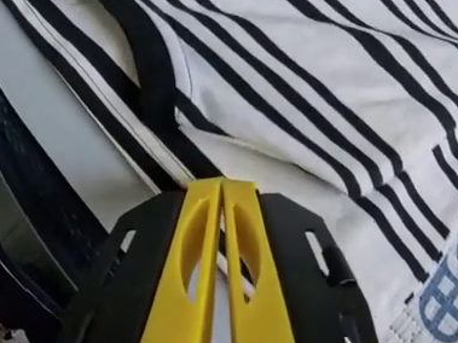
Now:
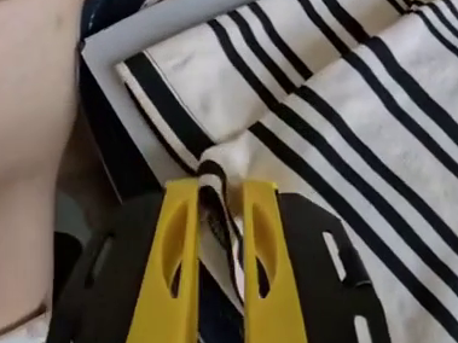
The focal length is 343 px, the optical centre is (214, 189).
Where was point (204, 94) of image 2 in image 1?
out of view
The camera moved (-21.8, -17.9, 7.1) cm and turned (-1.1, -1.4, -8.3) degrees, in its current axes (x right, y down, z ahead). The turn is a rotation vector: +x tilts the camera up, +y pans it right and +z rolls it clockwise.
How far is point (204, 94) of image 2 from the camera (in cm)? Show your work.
Same point in image 1: out of view, so can't triangulate
Estimated depth ≈ 19.4 cm
